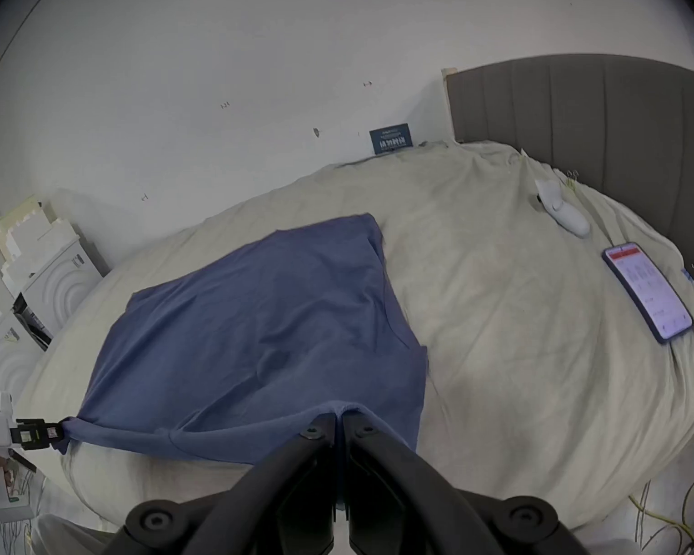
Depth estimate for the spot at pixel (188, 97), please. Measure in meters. 0.858 m
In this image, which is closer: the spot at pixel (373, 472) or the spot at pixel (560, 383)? the spot at pixel (373, 472)
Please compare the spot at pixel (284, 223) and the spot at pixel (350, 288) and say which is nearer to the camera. the spot at pixel (350, 288)
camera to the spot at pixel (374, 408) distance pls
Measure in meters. 0.200 m
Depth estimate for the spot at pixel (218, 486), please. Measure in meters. 0.175 m
